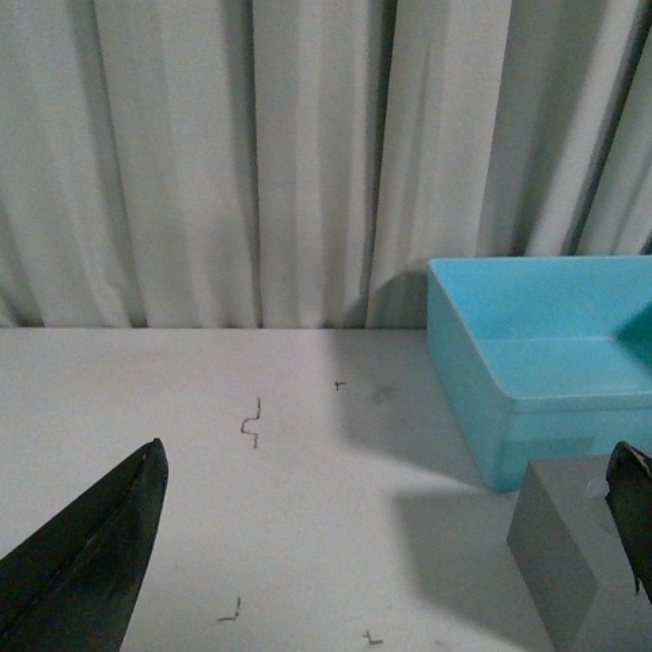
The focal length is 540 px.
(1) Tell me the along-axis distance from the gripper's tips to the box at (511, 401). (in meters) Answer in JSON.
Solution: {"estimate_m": 0.224}
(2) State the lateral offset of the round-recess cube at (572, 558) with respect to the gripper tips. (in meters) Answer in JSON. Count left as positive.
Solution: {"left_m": -0.128}
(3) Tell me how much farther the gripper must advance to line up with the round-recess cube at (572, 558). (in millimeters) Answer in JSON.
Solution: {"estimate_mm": 119}
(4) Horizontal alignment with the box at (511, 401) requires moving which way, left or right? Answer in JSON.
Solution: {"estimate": "right"}
